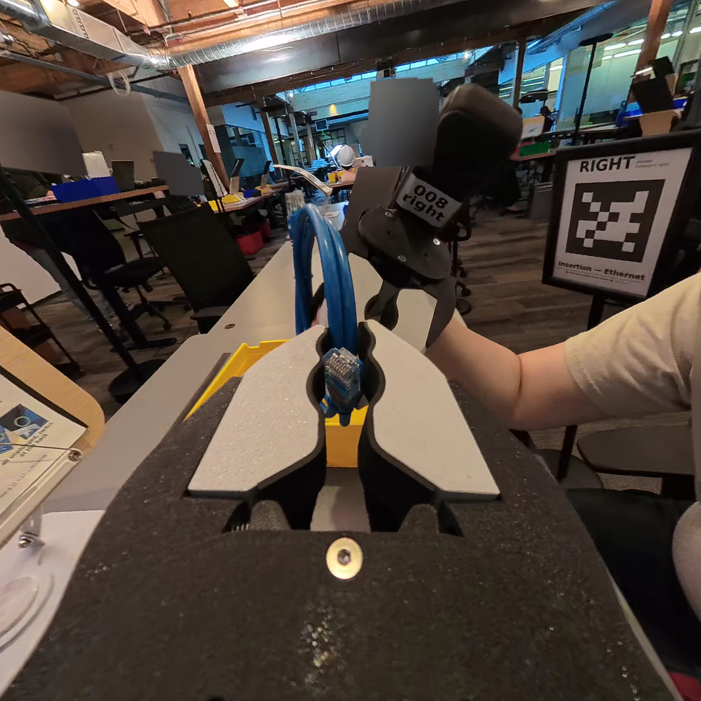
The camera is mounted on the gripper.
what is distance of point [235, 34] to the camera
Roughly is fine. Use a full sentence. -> The distance between the lens and point [235, 34] is 427 centimeters.
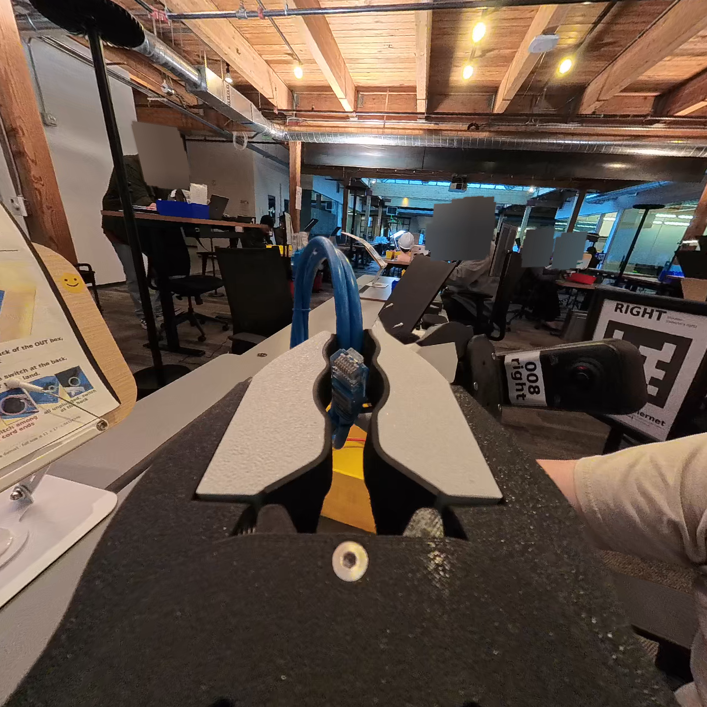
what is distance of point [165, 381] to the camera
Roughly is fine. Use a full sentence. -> The distance between the lens and point [165, 381] is 201 centimeters.
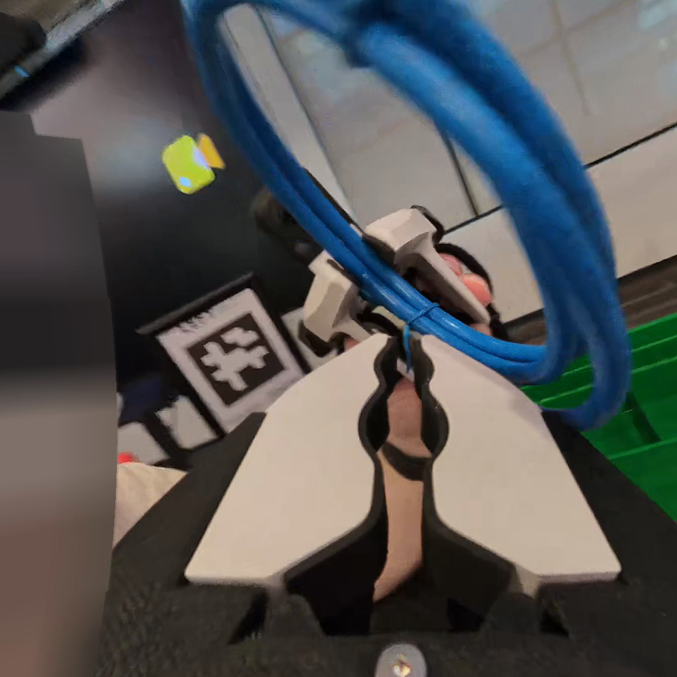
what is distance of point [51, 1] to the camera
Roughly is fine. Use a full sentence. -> The distance between the lens and point [51, 1] is 263 centimeters.
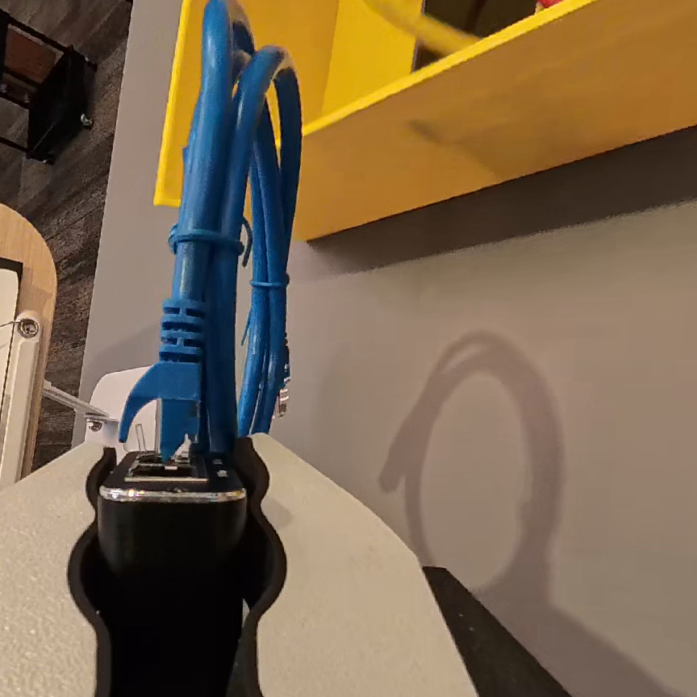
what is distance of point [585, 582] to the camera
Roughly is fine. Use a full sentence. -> The distance between the lens and point [585, 582] is 27 centimeters.
